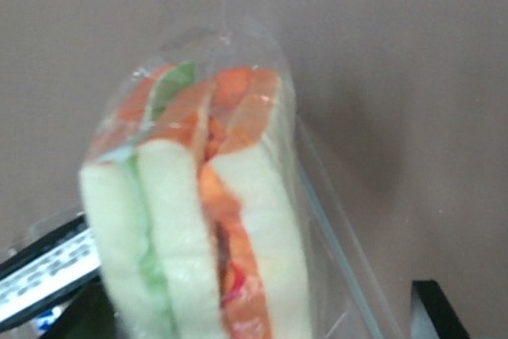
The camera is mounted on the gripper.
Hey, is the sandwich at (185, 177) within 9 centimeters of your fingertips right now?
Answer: yes
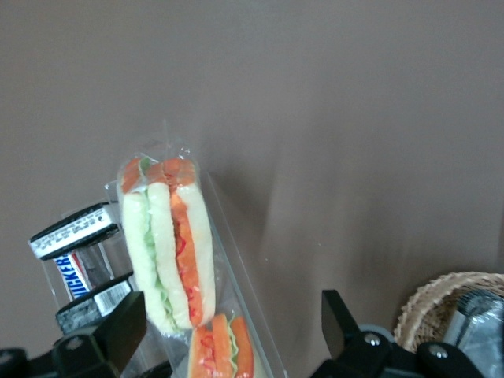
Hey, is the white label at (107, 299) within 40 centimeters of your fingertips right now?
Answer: yes
